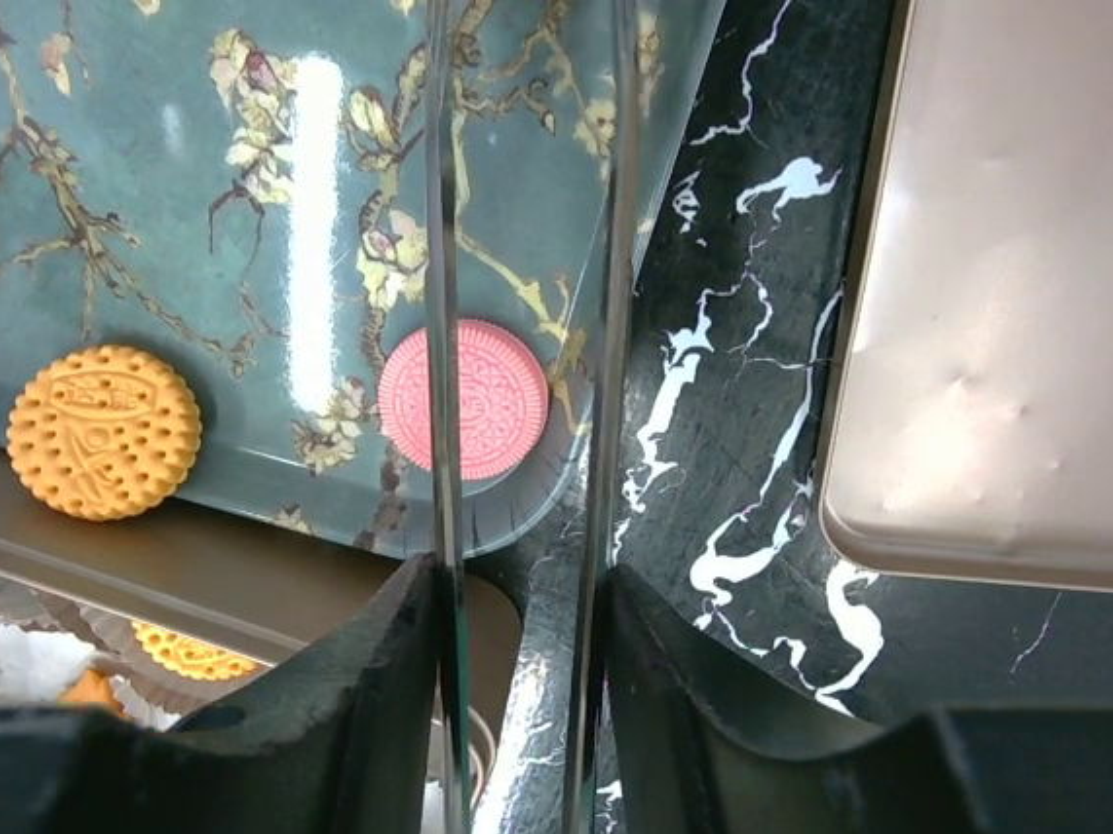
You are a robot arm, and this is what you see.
Query: If the round orange cookie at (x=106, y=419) were pushed directly away from the centre of the photo, which way would it move in the image, left or right?
Result: left
Query: In photo terms, if a rope tied to the round orange cookie is pulled leftwards, does the round orange cookie move toward the centre or away from the centre?
Result: away from the centre
